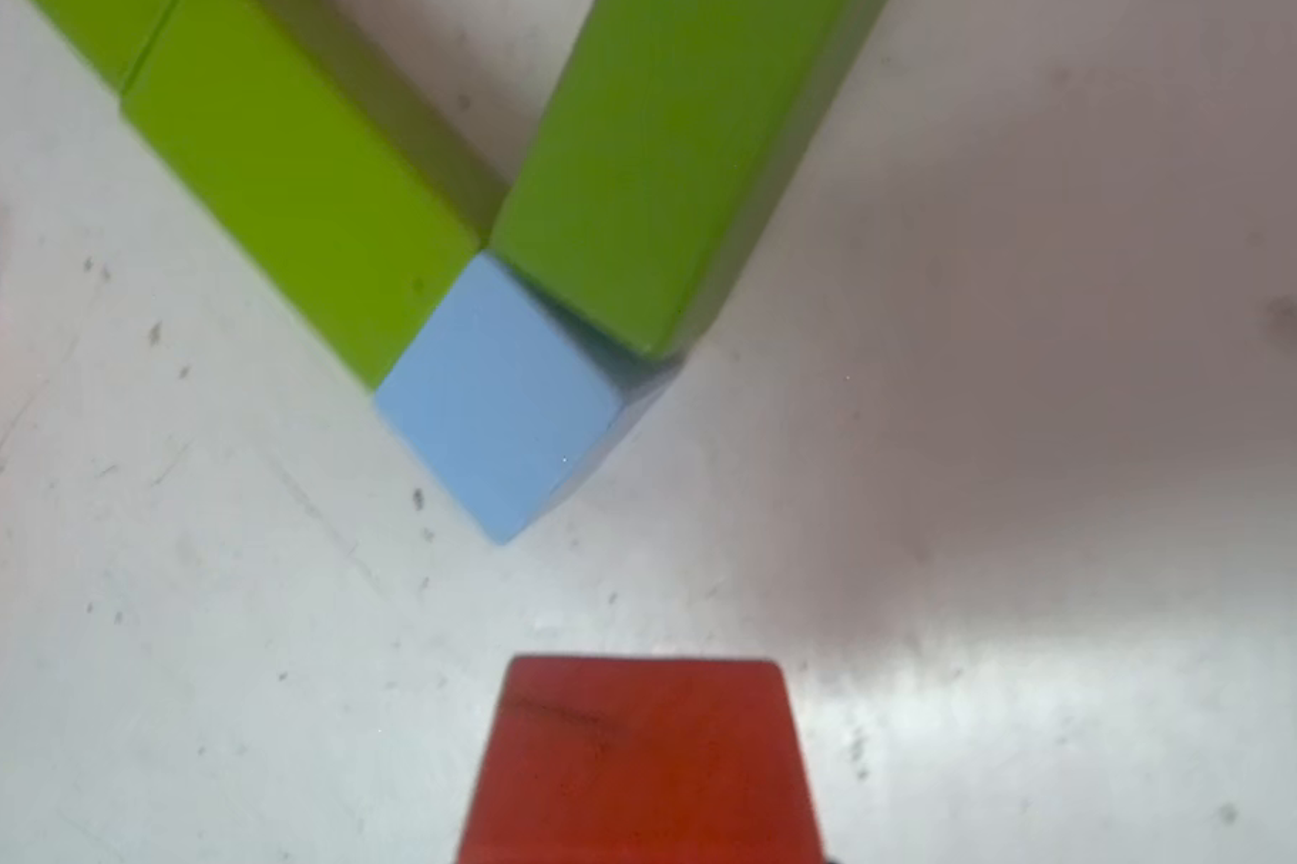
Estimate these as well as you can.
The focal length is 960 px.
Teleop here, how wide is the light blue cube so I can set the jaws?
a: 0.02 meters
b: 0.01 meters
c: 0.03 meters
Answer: c: 0.03 meters
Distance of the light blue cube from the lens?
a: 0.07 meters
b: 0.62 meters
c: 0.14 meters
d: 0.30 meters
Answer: c: 0.14 meters
